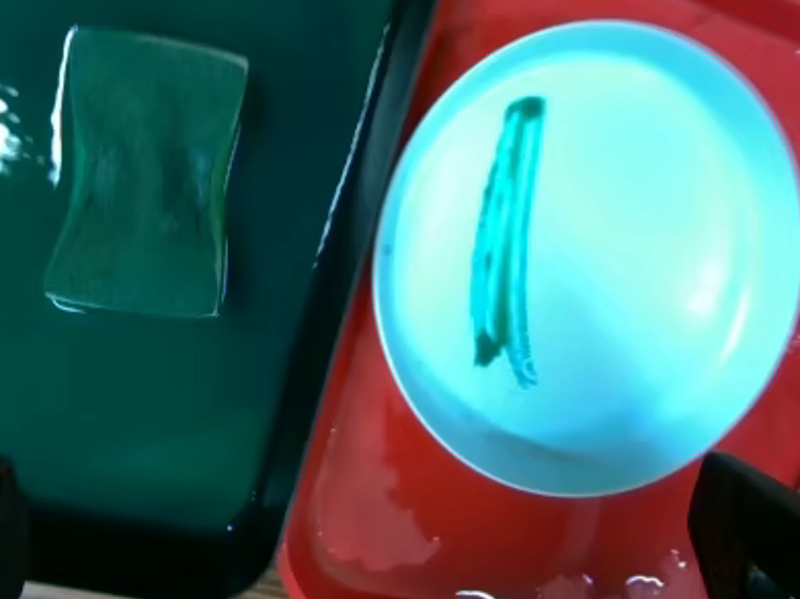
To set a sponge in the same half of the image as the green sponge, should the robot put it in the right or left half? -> Left.
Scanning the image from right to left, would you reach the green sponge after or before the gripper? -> After.
